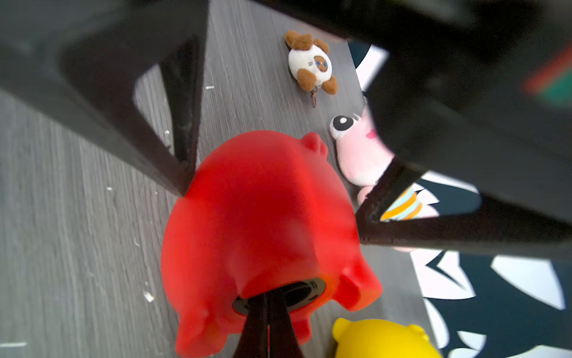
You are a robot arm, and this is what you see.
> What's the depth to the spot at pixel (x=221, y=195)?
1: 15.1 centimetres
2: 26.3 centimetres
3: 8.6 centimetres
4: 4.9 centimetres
3
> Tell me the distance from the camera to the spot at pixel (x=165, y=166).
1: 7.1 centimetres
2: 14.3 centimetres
1
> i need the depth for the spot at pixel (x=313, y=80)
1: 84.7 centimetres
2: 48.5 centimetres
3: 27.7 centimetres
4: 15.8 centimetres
3
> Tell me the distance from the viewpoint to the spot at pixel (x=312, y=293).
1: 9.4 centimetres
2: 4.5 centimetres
1
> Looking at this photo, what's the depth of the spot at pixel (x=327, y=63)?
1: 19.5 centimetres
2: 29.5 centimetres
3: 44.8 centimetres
2
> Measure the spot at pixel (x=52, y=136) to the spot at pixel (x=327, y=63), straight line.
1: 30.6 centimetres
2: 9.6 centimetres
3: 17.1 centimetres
1
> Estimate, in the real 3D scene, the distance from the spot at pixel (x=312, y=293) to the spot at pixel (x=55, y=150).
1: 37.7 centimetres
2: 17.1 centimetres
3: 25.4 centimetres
2
